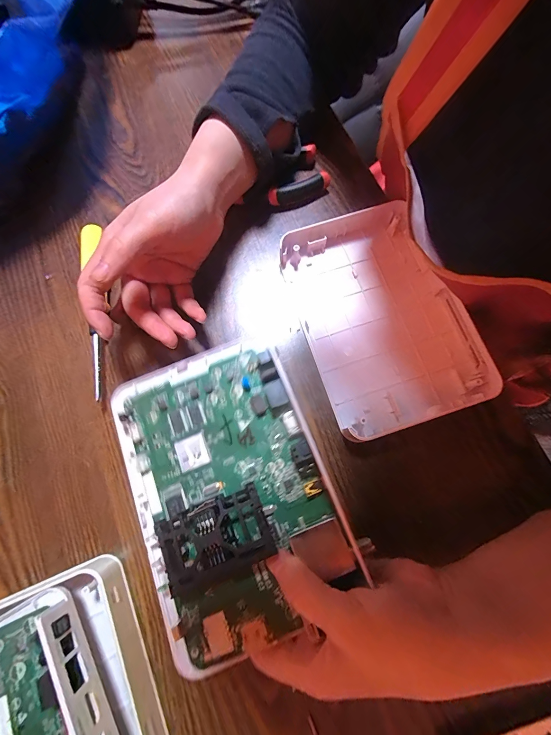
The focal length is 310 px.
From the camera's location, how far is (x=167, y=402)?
8.32 inches

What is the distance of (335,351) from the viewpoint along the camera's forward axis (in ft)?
0.85

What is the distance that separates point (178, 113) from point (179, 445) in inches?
13.20

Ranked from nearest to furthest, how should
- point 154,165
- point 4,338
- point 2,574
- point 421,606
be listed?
point 421,606, point 2,574, point 4,338, point 154,165

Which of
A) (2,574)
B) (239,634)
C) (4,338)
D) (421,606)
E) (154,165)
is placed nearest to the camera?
(421,606)

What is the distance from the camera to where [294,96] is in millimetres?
260

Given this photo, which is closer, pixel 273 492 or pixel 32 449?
pixel 273 492

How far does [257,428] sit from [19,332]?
23.4cm

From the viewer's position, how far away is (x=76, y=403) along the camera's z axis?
0.839ft

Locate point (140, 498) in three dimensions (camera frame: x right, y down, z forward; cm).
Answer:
(-8.7, 8.4, 20.1)

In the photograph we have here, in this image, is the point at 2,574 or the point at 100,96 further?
the point at 100,96

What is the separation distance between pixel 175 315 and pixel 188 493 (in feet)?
0.42

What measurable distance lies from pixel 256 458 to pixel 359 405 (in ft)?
0.32

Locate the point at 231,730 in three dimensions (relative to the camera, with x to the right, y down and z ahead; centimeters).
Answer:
(-2.9, 23.5, 20.2)

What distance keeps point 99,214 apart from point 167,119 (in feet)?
0.41

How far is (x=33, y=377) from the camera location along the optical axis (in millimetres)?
261

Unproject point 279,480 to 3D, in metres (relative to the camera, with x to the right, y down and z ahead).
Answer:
(0.002, 0.071, 0.195)

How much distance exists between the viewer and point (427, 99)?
0.569 ft

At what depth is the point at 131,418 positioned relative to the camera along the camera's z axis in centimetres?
20.9

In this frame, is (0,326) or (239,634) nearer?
(239,634)

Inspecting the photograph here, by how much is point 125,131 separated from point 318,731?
20.35 inches

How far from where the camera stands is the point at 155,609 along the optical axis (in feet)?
0.71

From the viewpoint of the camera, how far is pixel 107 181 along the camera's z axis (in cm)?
30.7
